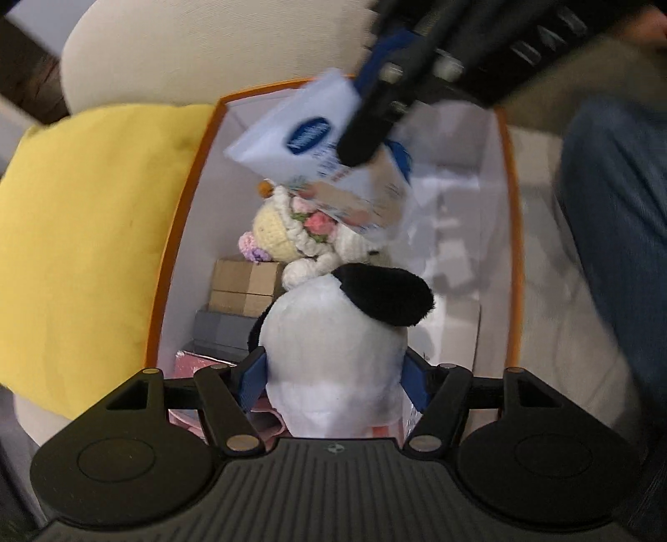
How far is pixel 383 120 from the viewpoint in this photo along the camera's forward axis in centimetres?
10.5

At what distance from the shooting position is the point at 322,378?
12.3 centimetres

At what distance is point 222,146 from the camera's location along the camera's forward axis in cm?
21.7

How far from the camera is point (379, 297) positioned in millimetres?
129

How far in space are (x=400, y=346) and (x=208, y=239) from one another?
6.25 inches

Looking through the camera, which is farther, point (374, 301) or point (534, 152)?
point (534, 152)

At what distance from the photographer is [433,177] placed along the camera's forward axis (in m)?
0.27

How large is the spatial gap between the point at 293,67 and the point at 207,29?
0.12 metres

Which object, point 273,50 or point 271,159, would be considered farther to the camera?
point 273,50

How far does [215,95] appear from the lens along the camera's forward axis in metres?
0.32

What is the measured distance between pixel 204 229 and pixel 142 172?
161 millimetres

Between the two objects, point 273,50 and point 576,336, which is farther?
point 273,50

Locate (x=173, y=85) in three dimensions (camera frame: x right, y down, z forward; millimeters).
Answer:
(-219, -257, 308)

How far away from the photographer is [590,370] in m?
0.18

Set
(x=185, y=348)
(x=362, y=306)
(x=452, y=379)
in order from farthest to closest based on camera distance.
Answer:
(x=185, y=348) > (x=362, y=306) > (x=452, y=379)

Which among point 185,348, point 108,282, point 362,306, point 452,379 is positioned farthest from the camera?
point 108,282

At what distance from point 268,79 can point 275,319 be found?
11.82 inches

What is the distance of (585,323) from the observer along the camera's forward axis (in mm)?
192

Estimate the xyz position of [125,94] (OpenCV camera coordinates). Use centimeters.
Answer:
(-31.9, -27.8, 31.7)

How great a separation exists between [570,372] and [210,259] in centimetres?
29.3

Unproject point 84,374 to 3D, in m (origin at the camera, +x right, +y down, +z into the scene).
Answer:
(-0.267, 0.099, 0.232)

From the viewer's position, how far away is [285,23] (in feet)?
0.78

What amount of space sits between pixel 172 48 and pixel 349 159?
1.121ft
